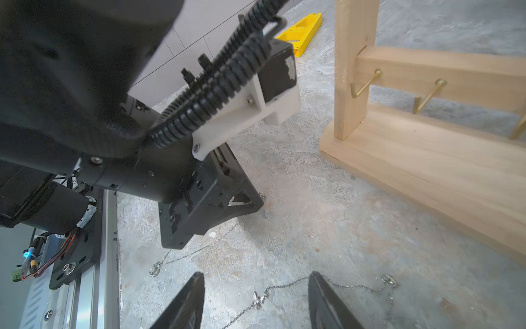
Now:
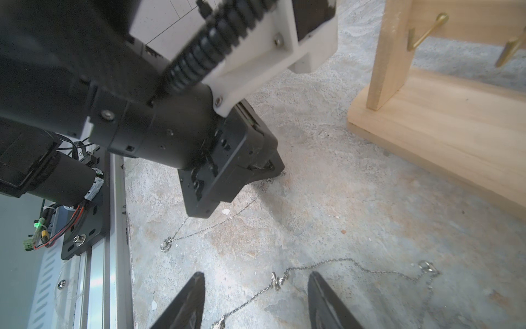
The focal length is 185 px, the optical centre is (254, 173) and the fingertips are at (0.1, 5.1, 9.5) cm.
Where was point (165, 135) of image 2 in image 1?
[147, 175]
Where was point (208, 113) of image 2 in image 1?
[187, 156]
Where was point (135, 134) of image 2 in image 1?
[120, 175]
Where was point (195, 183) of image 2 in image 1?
[172, 217]
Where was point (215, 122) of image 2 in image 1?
[193, 163]
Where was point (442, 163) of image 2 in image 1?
[396, 186]
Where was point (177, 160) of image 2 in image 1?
[157, 195]
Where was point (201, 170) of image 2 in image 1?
[179, 205]
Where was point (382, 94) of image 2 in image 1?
[344, 128]
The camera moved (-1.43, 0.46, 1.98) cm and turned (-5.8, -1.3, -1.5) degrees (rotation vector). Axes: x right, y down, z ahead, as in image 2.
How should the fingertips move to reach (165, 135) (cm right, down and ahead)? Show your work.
Same point in image 1: (147, 175)
Lens distortion: small, but non-square pixels can throw off triangulation
Depth ≈ 11.4 cm
Right of the camera = (x − centre x) × depth / focal length = (165 − 254) × 11.4 / 185 = -5.5 cm
Down from the camera = (y − centre y) × depth / focal length = (135 − 173) × 11.4 / 185 = -2.3 cm
From the fingertips = (right, down, depth) − fingertips = (-5.5, -2.3, 11.4) − (0.1, 5.1, 9.5) = (-5.6, -7.4, 1.9) cm
Is that point where the fingertips would close? no
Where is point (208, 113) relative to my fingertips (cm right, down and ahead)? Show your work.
Same point in image 1: (187, 156)
Lens distortion: small, but non-square pixels can throw off triangulation
Depth ≈ 12.0 cm
Right of the camera ≈ -3.0 cm
Down from the camera ≈ -3.7 cm
From the fingertips = (right, down, depth) − fingertips = (-3.0, -3.7, 12.0) − (0.1, 5.1, 9.5) = (-3.1, -8.8, 2.5) cm
Is that point where the fingertips would close? no
